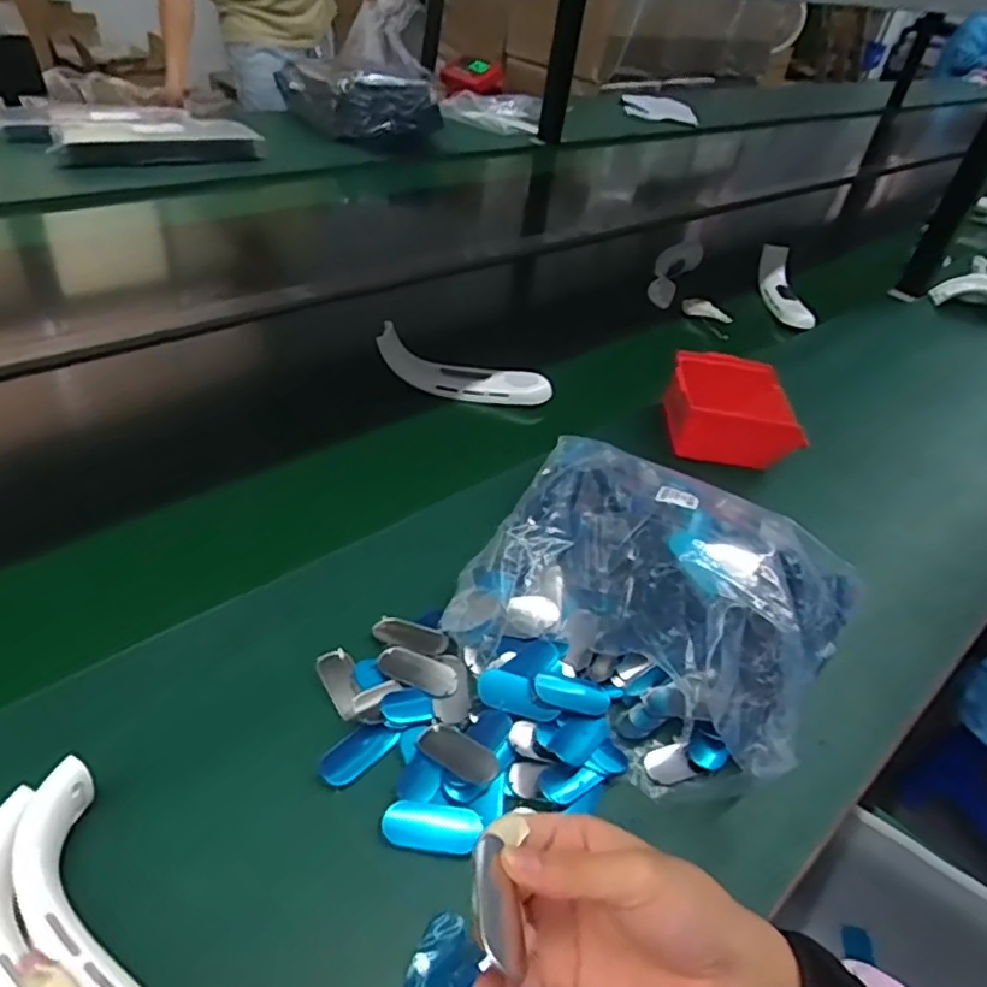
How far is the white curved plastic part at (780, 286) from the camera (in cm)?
109.5
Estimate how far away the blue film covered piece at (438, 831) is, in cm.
42.0
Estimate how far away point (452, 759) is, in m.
0.45
